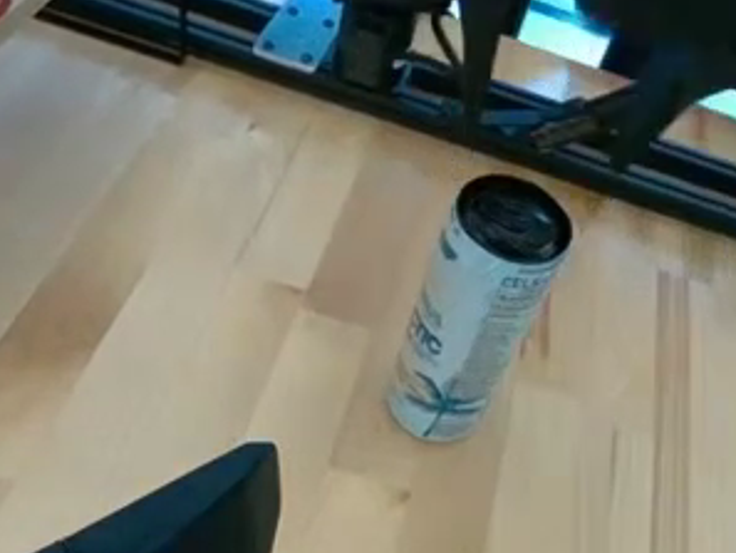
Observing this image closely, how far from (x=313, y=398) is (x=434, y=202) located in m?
0.194

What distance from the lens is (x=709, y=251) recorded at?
2.008 ft

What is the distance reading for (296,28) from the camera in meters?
0.660

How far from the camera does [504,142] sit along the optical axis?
0.624m

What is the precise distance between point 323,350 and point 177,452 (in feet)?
0.343

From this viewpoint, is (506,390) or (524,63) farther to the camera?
(524,63)

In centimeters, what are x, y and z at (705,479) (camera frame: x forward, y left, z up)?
(46.8, -20.8, -12.5)

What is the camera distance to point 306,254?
53.2 cm

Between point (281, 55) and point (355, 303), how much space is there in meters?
0.228

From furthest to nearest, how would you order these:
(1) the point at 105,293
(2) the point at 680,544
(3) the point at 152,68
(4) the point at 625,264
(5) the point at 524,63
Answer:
(5) the point at 524,63 > (3) the point at 152,68 > (4) the point at 625,264 > (1) the point at 105,293 > (2) the point at 680,544

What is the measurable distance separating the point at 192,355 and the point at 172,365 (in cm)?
1.3

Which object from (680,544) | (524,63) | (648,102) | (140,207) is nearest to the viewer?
(648,102)

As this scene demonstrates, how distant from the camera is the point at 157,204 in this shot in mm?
537

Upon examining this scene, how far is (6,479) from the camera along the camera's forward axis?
0.401 meters

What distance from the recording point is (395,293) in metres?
0.523

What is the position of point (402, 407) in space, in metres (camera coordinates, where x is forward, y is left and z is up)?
(0.446, -0.020, -0.074)

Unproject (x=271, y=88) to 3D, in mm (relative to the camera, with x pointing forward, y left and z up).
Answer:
(639, 72, 143)

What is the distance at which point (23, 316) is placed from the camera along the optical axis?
1.524 feet

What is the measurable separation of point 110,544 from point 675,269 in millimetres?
576

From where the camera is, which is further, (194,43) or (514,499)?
(194,43)

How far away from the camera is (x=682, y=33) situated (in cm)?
22.8

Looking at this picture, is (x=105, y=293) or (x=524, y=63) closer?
(x=105, y=293)

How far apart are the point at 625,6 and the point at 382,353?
0.970 feet
